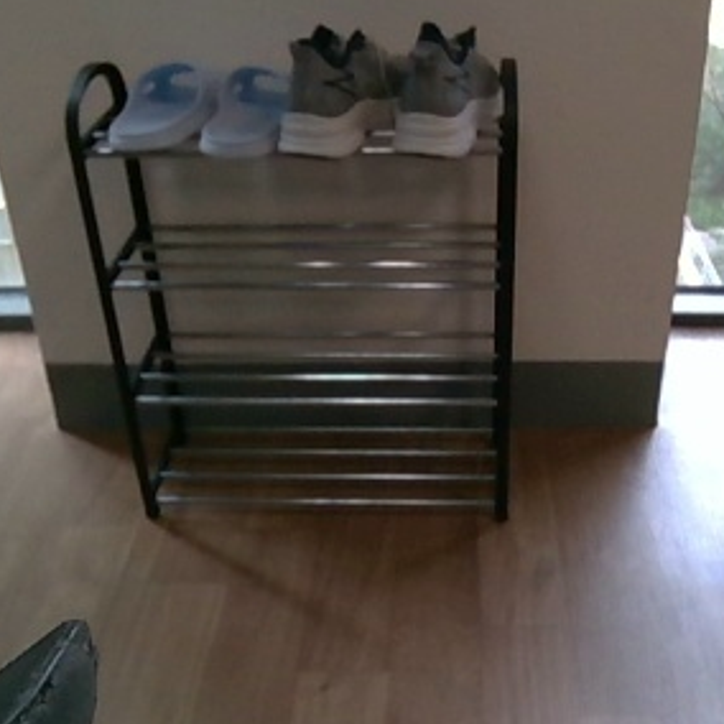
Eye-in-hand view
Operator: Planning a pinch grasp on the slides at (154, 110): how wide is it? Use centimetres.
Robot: 10.1 centimetres
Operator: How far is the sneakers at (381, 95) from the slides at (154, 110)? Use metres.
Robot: 0.263 metres
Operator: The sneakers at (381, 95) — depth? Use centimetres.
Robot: 116.5 centimetres
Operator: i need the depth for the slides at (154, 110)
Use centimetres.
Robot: 116.9 centimetres
